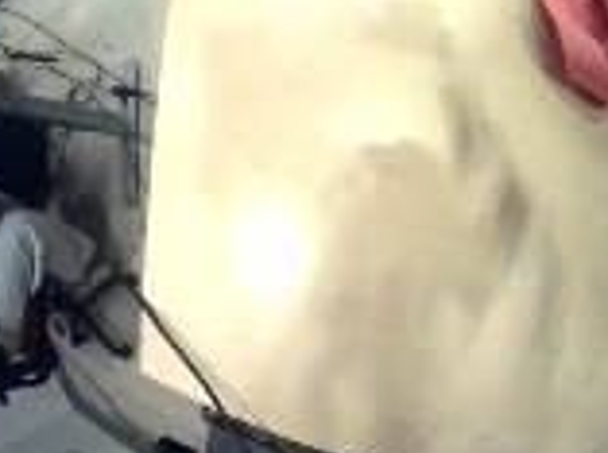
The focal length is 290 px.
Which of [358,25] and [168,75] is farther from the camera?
[168,75]

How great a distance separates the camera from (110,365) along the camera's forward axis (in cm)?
121.7

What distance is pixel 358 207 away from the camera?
21.4 cm

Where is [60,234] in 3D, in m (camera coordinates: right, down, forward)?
(-0.794, 0.017, 0.730)

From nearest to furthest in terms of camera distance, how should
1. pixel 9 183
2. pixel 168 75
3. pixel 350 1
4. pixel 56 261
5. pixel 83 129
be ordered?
pixel 350 1 → pixel 168 75 → pixel 56 261 → pixel 83 129 → pixel 9 183

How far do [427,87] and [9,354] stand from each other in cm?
120.5

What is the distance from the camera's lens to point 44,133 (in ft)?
4.060

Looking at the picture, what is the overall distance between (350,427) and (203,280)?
18.3cm

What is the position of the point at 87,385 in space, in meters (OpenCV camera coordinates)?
(-1.252, 1.000, 1.270)

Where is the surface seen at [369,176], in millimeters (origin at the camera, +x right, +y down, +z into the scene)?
(47, -35, 211)

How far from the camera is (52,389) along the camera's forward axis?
3.993 ft

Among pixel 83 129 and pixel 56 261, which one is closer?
pixel 56 261

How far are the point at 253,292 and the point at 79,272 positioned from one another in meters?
0.951

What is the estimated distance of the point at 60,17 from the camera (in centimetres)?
127.3

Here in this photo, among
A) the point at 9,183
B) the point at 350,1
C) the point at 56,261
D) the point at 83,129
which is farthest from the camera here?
the point at 9,183

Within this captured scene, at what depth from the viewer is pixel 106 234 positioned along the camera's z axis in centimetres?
119.4

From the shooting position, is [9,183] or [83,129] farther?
[9,183]

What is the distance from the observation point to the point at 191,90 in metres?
0.235

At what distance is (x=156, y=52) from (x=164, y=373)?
141.3 centimetres

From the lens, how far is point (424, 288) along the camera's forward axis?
20.7cm

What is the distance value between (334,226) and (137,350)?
4.463 ft

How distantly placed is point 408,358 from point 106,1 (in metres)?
2.078

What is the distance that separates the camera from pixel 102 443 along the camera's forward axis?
1.066 m
